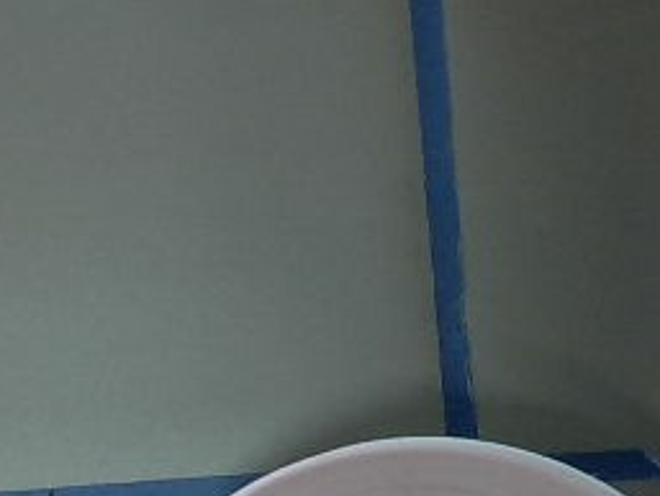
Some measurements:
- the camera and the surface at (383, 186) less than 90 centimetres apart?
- Yes.
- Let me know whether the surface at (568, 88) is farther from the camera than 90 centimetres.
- No.
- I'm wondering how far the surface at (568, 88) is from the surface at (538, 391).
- Close to 9.5 centimetres.
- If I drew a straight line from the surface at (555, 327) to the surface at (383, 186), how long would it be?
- Somewhere around 7.0 centimetres.
